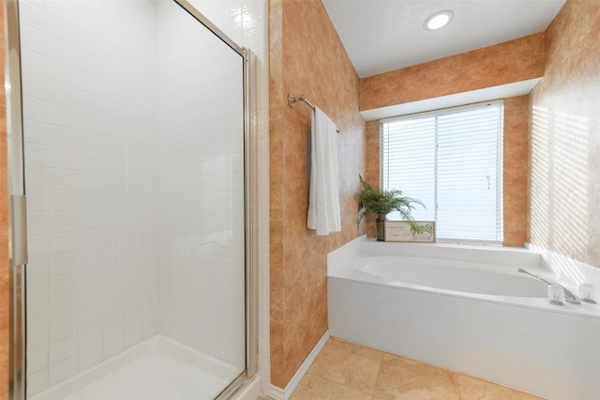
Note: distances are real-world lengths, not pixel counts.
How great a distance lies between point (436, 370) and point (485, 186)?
1.92 meters

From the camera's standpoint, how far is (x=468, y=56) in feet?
7.50

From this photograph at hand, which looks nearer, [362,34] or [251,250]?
[251,250]

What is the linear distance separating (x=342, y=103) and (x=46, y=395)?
2.65m

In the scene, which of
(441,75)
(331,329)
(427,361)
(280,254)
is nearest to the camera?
(280,254)

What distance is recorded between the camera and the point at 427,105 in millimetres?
2625

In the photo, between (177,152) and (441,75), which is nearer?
(177,152)

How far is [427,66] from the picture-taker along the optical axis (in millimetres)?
2447

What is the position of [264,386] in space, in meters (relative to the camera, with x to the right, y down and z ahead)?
(-0.19, 1.02, 1.34)

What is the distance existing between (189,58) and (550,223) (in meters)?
2.87

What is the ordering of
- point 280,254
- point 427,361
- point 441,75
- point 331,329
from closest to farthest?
point 280,254 → point 427,361 → point 331,329 → point 441,75

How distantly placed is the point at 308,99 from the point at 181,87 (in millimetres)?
831

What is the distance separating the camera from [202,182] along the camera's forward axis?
4.91 ft

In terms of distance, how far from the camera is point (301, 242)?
58.4 inches

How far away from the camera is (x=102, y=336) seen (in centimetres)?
146

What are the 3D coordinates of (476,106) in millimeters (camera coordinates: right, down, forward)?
(1857, -980, 2572)

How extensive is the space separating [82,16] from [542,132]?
3.37 meters

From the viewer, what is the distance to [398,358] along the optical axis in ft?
5.37

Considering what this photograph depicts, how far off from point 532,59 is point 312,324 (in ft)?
9.16

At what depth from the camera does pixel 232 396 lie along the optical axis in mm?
1224

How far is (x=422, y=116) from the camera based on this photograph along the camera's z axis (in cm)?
282

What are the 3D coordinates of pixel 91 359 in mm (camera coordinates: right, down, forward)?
(-1189, 906, 1396)

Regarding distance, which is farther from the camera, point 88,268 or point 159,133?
point 159,133
